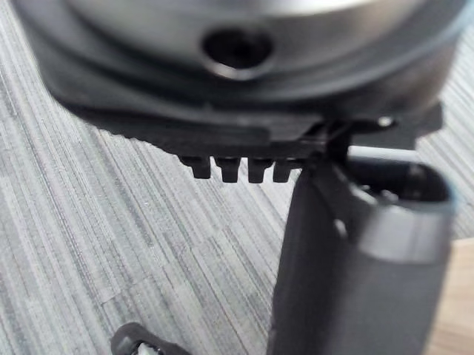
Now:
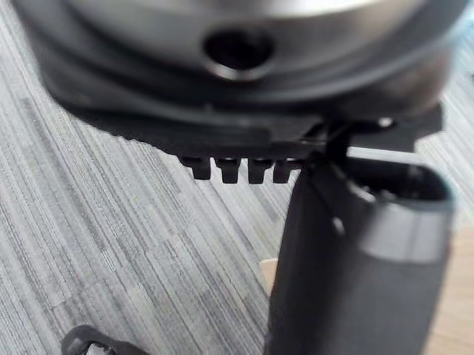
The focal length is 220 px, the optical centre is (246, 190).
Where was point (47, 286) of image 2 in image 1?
[97, 281]
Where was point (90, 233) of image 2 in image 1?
[138, 228]
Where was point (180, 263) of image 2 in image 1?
[226, 261]
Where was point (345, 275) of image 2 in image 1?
on the gripper
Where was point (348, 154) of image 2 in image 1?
on the gripper
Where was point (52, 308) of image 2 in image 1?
[102, 303]
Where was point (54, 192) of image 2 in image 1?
[103, 187]
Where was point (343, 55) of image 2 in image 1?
moved
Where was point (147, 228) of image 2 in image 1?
[191, 224]
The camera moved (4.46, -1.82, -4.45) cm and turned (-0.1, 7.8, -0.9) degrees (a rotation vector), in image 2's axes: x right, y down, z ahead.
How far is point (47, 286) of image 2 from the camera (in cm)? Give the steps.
Match in image 1: (97, 281)
Lens distortion: small
Corrected for the turn = (97, 281) rotated by (0.1, -7.8, 0.9) degrees = (47, 288)
Parallax in y = 288 − 286 = 2 px, too small to triangulate
Depth by eye ≈ 44.8 cm
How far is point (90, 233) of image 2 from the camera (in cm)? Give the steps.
Match in image 1: (138, 228)
Lens distortion: small
Corrected for the turn = (138, 228) rotated by (0.1, -7.8, 0.9) degrees = (97, 229)
Parallax in x = 97 − 90 = 7 px, too small to triangulate
Depth by eye ≈ 50.1 cm
